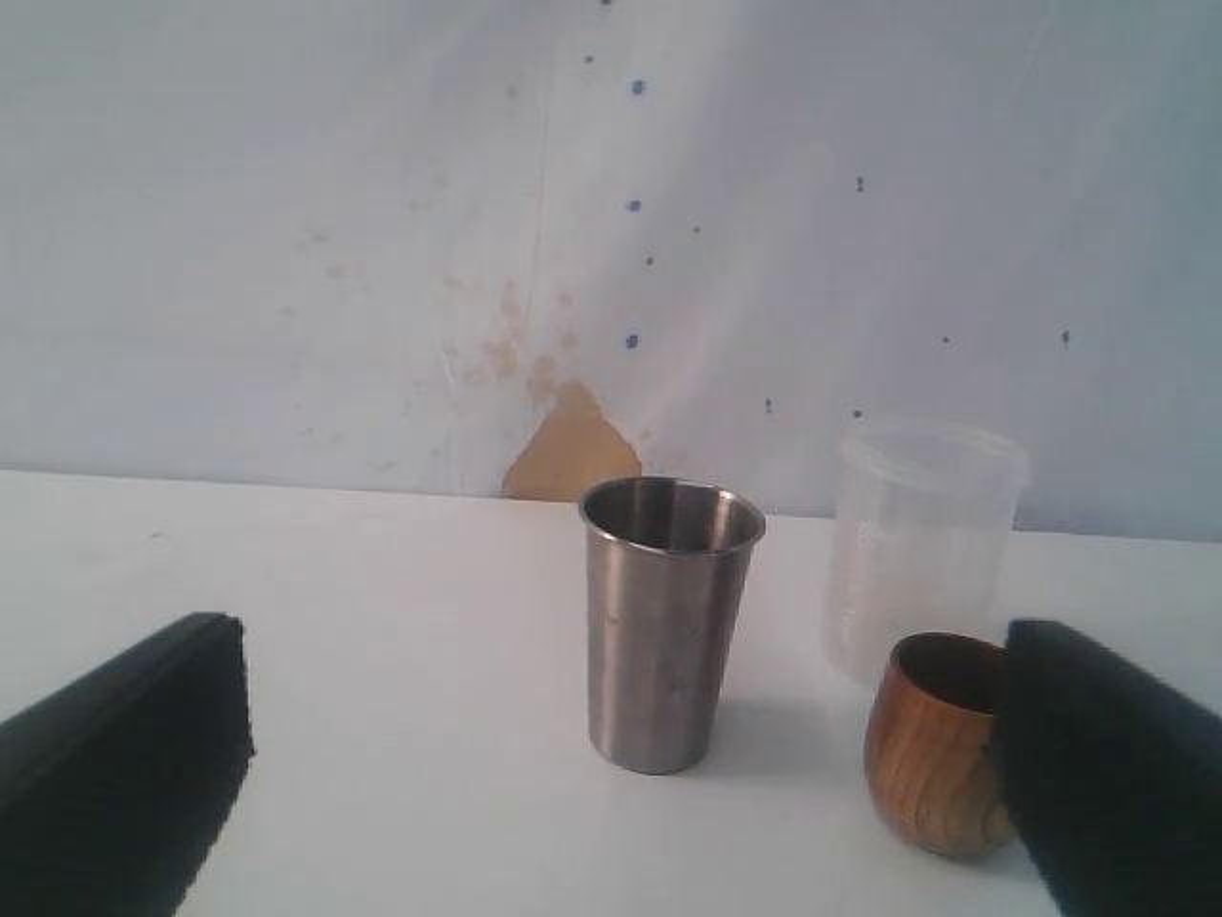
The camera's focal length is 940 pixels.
Question: Grasp planning: width of the tumbler? I need it in inches. Format: JSON
Answer: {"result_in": 2.7}

Question: Distance of the tumbler at pixel (665,621) relative to the wooden cup at pixel (932,746)? I need it in inches. Format: JSON
Answer: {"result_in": 4.7}

Question: How far away does the tumbler sit from the point where this was shot? I need it in inches. Format: JSON
Answer: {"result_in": 16.2}

